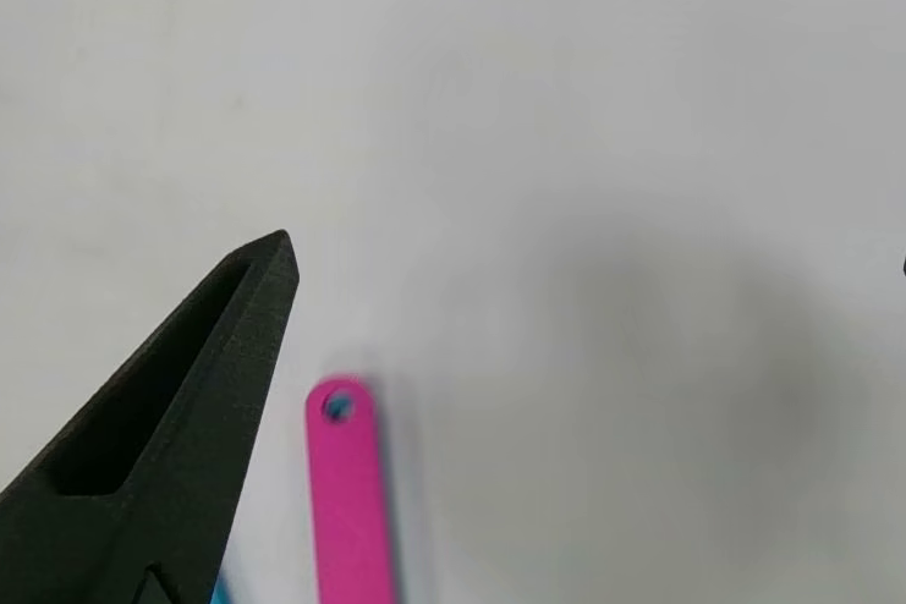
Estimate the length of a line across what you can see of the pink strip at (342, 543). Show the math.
Actual size ≈ 2.0 cm
Edge pixels: (316, 546), (389, 539)
Size in the image = √((389 − 316)² + (546 − 539)²) = 73 px
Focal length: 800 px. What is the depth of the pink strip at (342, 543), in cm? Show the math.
Depth = focal length × actual size ÷ size in the image = 800 × 2.0 ÷ 73 = 21.9 cm
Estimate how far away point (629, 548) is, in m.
0.23
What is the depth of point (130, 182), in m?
0.27
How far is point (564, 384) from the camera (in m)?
0.25
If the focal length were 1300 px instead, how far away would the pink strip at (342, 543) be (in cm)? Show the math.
Depth = focal length × actual size ÷ size in the image = 1300 × 2.0 ÷ 73 = 35.6 cm
